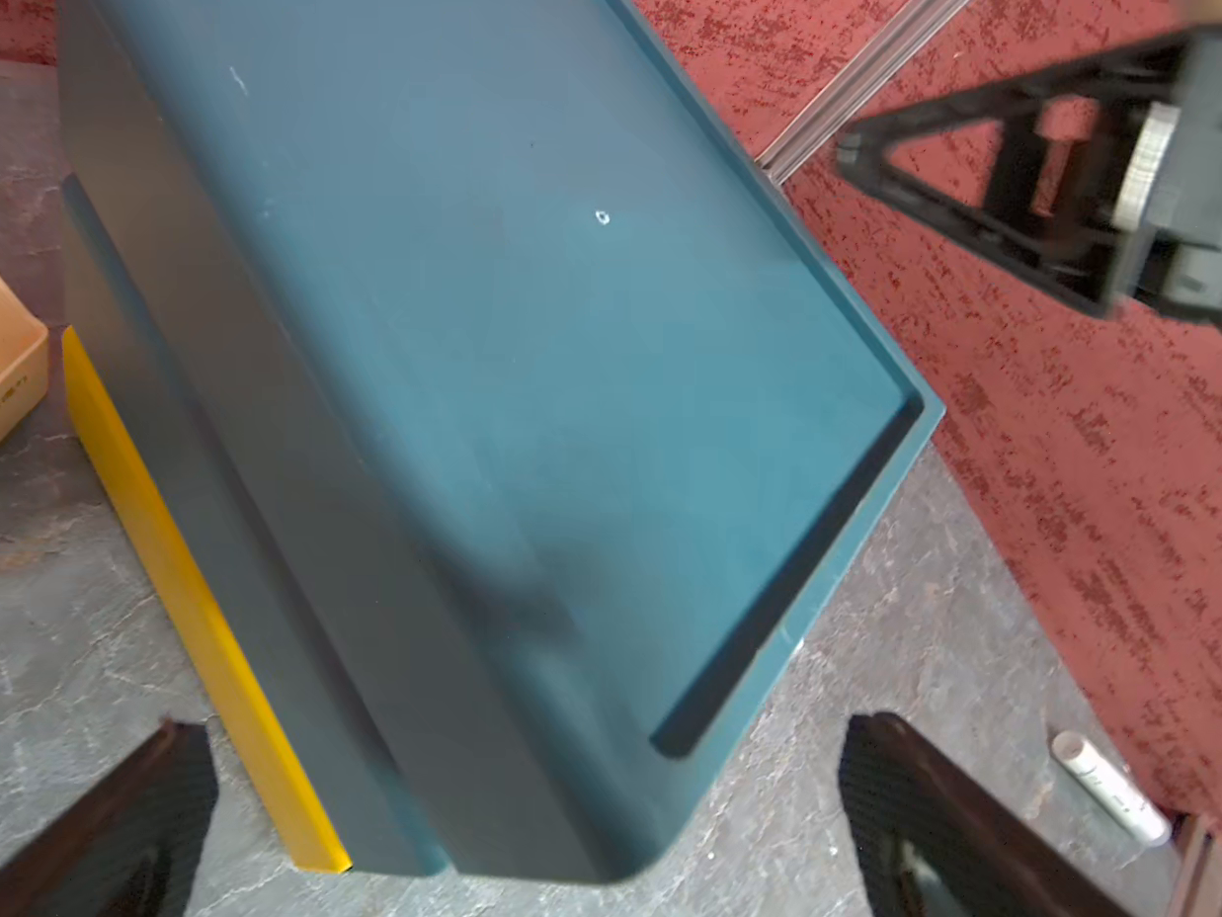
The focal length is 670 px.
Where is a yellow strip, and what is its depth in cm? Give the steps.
Position in the image: (302, 824)
Edges: (64, 364), (327, 872)
Size in the image = sqrt((327 - 64)**2 + (872 - 364)**2) = 572 px
Real size ~ 19.7 cm
Depth = focal length * real size / size in the image = 670 * 19.7 / 572 = 23.1 cm
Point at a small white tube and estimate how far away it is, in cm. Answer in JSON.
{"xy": [1073, 750], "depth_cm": 53.2}
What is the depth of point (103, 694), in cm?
25.8
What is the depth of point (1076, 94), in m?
0.167
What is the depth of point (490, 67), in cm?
19.4
